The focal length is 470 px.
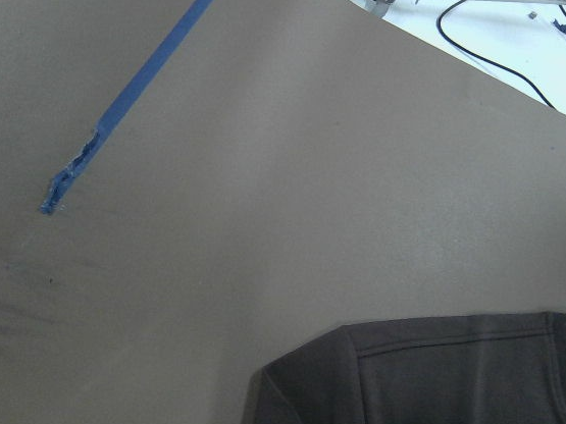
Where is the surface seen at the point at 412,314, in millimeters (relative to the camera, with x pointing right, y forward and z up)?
(74, 271, -59)

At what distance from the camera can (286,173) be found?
29.0 cm

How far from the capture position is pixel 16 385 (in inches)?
8.19

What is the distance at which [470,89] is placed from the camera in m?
0.36

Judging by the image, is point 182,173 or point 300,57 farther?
point 300,57

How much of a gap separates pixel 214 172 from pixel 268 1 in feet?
0.50

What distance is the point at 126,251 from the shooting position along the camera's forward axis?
24.5cm

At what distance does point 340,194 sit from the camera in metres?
0.29

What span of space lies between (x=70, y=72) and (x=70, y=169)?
0.07m

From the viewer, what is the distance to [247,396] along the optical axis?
0.754ft

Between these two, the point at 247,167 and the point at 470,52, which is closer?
the point at 247,167

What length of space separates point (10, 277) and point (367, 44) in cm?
28.1

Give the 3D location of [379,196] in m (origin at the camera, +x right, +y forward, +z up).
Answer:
(0.061, 0.300, 0.010)

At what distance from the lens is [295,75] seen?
1.066ft

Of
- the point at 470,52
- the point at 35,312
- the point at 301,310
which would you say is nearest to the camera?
the point at 35,312

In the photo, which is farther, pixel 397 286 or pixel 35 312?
pixel 397 286

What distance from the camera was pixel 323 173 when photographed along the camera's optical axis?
297 mm

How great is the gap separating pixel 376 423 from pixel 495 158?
0.675 ft

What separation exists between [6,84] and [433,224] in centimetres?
26.7

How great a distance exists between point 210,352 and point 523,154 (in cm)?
26.6

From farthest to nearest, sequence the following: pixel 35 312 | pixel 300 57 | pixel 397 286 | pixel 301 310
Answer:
1. pixel 300 57
2. pixel 397 286
3. pixel 301 310
4. pixel 35 312

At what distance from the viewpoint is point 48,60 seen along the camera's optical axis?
28.2 cm

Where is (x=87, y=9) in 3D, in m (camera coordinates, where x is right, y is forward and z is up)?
(-0.125, 0.305, 0.130)
